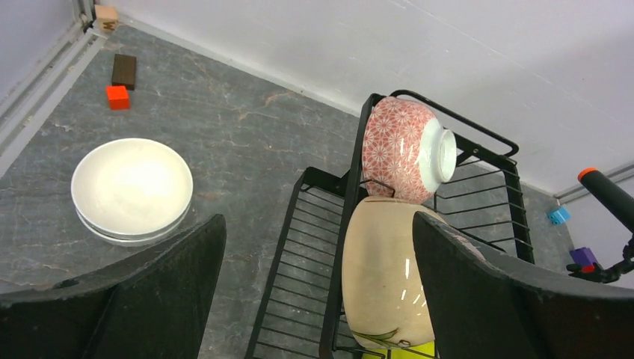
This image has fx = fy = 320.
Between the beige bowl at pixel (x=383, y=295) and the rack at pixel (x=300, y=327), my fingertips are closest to the beige bowl.
